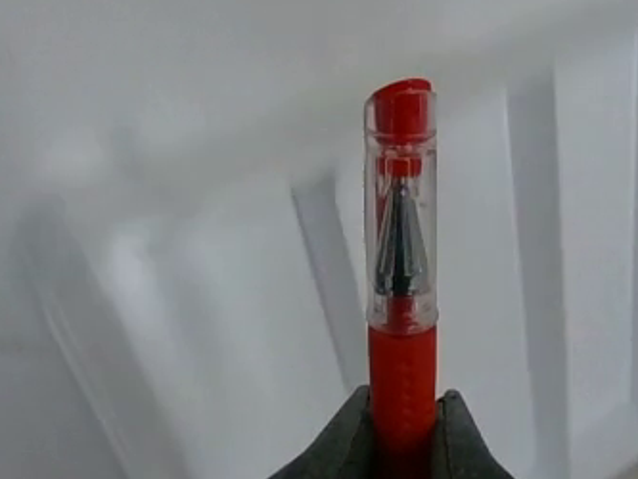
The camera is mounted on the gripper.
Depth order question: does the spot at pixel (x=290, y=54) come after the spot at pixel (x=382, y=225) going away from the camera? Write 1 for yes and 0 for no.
1
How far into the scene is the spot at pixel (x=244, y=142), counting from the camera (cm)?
Approximately 27 cm
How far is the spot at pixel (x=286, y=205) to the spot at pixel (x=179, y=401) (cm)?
Approximately 9 cm
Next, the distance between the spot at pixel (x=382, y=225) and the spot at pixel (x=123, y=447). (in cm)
Approximately 23 cm
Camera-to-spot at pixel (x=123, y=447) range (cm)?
Approximately 30 cm
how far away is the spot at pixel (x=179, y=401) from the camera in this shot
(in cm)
Approximately 30 cm
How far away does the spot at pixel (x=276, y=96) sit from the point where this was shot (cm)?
Approximately 27 cm
